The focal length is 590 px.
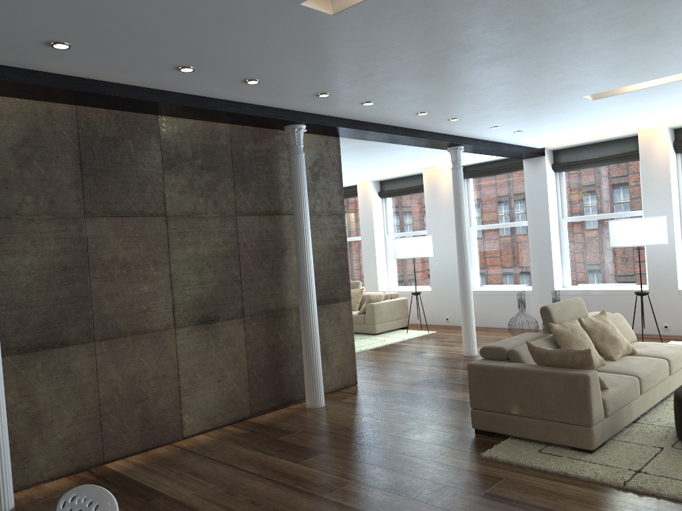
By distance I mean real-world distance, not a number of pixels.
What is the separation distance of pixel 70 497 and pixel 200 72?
3.25m

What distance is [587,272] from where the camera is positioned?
381 inches

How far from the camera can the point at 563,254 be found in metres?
9.92

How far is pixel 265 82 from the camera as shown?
4815 mm

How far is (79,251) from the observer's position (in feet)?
15.4

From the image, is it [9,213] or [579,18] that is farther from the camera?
[9,213]

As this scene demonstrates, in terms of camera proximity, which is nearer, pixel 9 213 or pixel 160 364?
pixel 9 213

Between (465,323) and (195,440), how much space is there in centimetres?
423

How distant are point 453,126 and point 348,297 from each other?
2450 mm

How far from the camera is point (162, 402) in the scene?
16.9ft

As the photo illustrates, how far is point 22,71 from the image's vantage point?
160 inches

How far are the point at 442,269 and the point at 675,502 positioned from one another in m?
7.94

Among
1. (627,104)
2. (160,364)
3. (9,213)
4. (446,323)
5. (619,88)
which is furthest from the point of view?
(446,323)

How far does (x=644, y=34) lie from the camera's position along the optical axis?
4.31 meters

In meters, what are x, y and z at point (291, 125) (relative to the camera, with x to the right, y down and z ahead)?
(-0.50, -1.32, 5.98)

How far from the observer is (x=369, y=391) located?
258 inches

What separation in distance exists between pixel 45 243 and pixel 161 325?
46.5 inches

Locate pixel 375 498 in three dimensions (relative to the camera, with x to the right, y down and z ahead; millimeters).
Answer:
(218, 1544, 3755)

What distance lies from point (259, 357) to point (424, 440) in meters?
1.93

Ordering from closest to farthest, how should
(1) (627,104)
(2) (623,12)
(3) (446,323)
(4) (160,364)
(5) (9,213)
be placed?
(2) (623,12) → (5) (9,213) → (4) (160,364) → (1) (627,104) → (3) (446,323)

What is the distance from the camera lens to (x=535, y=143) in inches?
354

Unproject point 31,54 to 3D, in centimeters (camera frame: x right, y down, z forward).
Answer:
(-200, -130, 382)

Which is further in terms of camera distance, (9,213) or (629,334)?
(629,334)
